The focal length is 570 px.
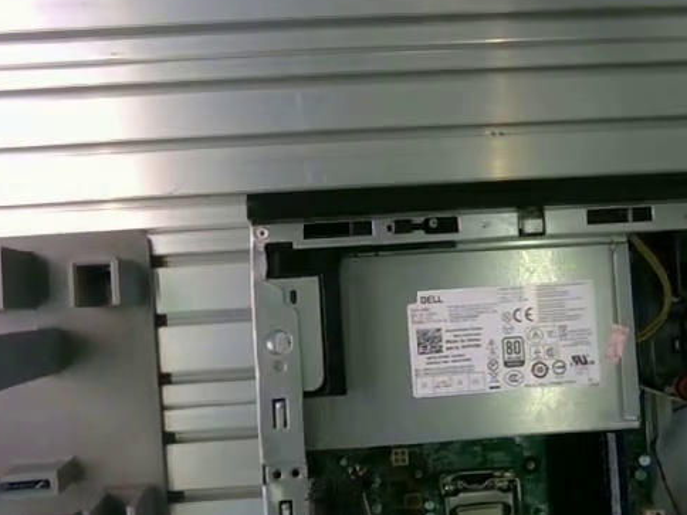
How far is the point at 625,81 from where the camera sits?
412 millimetres

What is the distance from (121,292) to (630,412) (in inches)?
10.69

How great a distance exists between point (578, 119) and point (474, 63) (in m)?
0.083

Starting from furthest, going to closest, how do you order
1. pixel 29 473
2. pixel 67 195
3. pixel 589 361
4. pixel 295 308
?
pixel 67 195 → pixel 29 473 → pixel 589 361 → pixel 295 308

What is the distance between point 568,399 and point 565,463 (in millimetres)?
169

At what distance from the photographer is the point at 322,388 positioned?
213 millimetres

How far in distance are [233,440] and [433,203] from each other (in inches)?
9.18

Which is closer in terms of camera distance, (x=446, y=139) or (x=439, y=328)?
(x=439, y=328)

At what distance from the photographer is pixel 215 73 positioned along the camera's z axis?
385 millimetres

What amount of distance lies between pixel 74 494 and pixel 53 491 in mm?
26

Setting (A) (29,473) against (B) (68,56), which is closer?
(A) (29,473)

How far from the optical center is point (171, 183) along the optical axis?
0.377 metres

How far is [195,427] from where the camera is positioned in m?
0.367

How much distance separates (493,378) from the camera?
231mm

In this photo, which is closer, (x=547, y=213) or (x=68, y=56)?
(x=547, y=213)

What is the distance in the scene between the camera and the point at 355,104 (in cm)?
39.3

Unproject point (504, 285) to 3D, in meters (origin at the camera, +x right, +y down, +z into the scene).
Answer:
(0.065, 0.012, 0.233)

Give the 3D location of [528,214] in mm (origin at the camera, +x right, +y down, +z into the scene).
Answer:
(72, -16, 227)

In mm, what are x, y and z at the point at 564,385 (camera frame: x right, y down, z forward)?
(90, 52, 233)

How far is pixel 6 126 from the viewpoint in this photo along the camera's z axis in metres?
0.368

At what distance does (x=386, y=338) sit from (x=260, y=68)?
240 millimetres

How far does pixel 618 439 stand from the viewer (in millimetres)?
356

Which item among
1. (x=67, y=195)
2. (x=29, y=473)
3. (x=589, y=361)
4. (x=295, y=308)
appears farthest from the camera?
(x=67, y=195)
